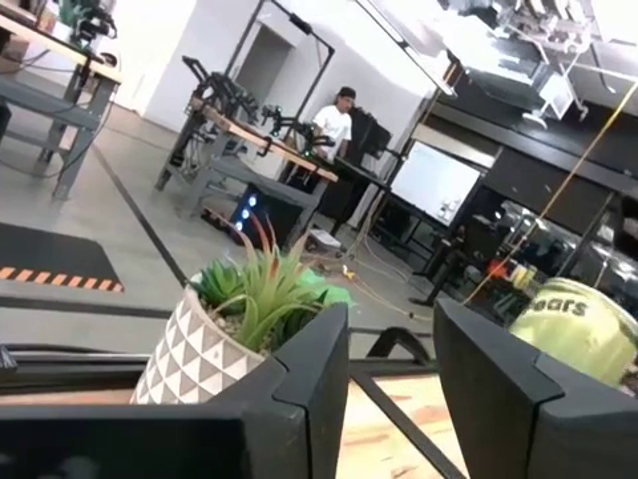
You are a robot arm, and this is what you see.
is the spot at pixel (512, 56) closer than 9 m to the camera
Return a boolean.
true
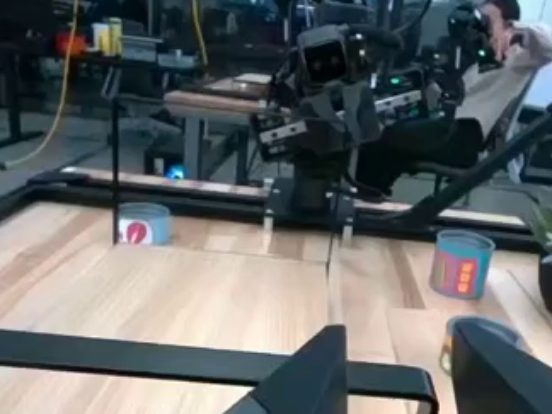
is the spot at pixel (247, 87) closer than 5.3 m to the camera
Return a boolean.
true
